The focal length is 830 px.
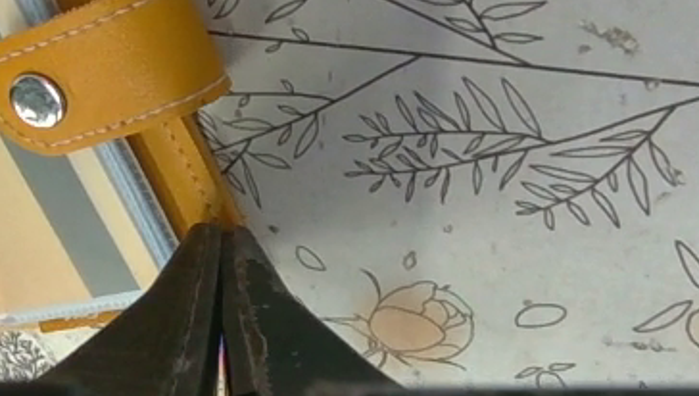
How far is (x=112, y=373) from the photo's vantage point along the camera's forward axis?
8.1 centimetres

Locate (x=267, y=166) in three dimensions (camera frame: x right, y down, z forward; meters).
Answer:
(-0.015, -0.006, 0.144)

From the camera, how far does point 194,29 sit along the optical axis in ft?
0.420

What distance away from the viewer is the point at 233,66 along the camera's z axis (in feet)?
0.447

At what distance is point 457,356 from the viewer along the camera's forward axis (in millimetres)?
151

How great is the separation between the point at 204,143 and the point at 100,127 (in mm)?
21

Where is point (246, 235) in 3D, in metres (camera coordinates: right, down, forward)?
(-0.018, 0.006, 0.139)

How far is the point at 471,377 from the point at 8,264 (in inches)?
3.64

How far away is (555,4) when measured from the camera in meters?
0.117

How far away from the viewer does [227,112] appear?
14.1 centimetres

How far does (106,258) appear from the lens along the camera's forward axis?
153 millimetres

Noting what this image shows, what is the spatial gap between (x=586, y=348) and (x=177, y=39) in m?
0.082

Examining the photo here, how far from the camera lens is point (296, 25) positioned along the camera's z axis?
13.0 cm

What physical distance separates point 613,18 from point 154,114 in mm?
67

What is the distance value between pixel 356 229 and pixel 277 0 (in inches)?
1.63

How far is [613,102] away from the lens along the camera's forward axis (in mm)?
121

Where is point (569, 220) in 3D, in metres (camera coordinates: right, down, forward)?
(0.032, 0.003, 0.132)
